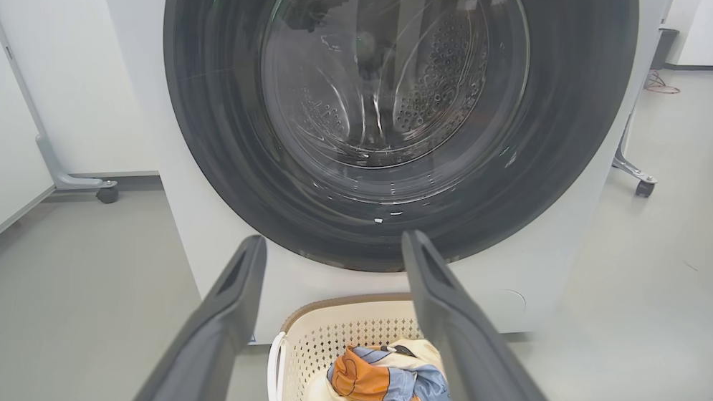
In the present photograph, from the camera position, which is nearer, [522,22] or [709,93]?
[522,22]

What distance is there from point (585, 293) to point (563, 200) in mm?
380

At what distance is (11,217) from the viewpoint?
2.840 ft

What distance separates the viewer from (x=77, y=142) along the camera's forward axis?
3.329 ft

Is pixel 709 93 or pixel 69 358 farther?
pixel 709 93

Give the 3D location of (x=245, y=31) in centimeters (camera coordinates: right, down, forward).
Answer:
(-11.5, -17.5, 35.5)

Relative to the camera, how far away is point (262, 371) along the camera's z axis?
0.591m

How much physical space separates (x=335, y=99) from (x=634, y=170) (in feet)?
3.709

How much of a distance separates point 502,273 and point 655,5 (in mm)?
378

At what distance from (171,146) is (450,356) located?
434 mm

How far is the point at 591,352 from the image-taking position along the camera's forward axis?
2.107 feet

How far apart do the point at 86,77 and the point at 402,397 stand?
1.119m

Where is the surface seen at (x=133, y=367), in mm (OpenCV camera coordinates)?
(-395, 298, 588)

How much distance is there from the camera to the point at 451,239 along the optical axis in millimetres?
469

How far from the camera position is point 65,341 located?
0.626m

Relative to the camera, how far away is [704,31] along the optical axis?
2.566m

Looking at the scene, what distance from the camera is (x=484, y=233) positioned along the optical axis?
1.534ft

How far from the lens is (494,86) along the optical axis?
1.434 ft

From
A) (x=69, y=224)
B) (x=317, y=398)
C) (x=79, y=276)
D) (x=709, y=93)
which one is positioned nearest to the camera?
(x=317, y=398)

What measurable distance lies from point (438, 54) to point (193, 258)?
0.433 m

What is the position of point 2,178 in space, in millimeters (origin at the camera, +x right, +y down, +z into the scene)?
(-941, -59, 839)

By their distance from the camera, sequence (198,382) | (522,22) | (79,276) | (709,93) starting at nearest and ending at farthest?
(198,382), (522,22), (79,276), (709,93)

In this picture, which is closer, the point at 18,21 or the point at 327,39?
the point at 327,39
